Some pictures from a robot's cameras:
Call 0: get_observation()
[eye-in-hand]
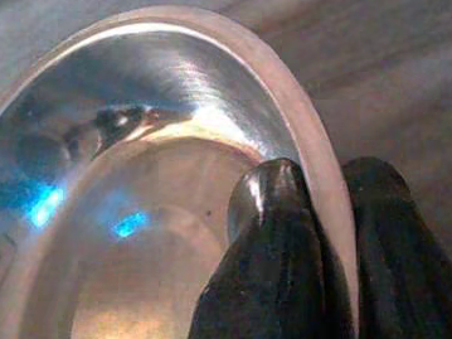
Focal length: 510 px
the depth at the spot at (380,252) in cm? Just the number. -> 6.5
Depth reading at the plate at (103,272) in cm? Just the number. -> 15.9
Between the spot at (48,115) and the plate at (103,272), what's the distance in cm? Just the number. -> 5.3
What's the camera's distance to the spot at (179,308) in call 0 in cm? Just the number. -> 13.6
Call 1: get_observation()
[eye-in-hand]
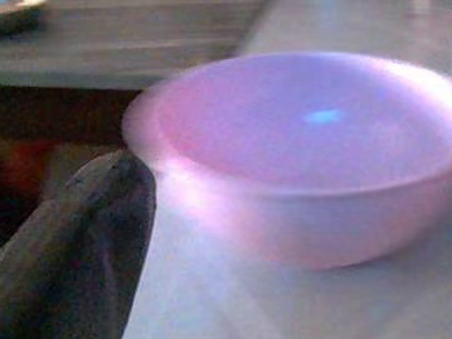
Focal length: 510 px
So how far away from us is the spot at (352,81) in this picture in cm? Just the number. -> 26.5
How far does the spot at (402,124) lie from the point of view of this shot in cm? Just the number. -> 24.7
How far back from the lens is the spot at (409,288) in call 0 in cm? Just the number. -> 6.0
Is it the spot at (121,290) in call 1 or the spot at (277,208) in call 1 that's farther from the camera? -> spot at (277,208) in call 1
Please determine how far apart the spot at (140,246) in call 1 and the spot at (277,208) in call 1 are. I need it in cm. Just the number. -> 8.5
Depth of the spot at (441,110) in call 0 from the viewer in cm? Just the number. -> 11.3
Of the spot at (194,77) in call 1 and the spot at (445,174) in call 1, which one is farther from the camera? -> spot at (194,77) in call 1
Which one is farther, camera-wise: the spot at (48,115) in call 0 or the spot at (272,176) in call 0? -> spot at (48,115) in call 0
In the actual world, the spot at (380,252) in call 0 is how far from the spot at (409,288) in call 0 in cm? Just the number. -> 0.6
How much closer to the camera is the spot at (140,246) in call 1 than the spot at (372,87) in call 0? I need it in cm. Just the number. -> 3.2
